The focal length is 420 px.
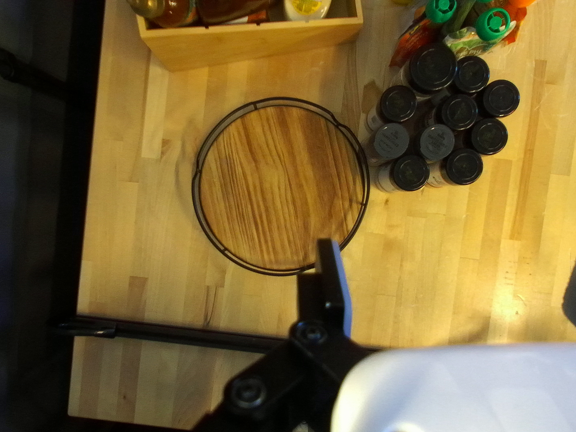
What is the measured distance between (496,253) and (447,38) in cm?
31.1

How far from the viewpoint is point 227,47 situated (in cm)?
55.1

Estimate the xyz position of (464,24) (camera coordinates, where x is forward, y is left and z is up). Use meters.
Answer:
(0.480, -0.198, 0.215)

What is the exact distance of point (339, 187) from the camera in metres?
0.587

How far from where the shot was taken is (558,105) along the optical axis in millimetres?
609

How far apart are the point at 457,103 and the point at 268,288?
350 millimetres

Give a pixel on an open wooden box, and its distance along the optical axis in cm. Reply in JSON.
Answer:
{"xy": [251, 48], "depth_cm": 56.9}

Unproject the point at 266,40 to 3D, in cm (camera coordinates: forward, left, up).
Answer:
(55.0, 2.8, 22.8)

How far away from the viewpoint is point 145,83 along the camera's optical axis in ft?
1.994

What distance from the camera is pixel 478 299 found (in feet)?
2.024

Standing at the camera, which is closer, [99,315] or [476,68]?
[476,68]

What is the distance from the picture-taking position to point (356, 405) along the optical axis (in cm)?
7.2

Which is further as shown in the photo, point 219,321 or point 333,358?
point 219,321

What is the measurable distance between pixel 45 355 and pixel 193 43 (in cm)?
63.2

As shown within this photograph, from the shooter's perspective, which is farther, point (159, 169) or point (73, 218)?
point (73, 218)

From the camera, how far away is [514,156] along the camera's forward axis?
0.611m

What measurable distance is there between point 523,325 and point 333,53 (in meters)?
0.483

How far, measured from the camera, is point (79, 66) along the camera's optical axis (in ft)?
2.602
